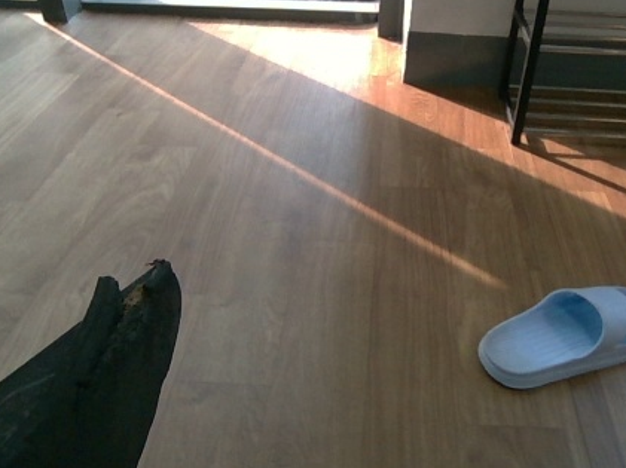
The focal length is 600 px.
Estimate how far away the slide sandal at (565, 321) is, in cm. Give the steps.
True size ≈ 9.3 cm
Opposite edges: (557, 292), (581, 373)
Size in pixels = √((581 - 557)² + (373 - 292)²) = 84 px
Distance from the camera = focal length · true size / size in pixels = 600 · 9.3 / 84 = 66.4 cm
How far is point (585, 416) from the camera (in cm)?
62.4
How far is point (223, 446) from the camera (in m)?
0.59
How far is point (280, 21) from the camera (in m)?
1.53
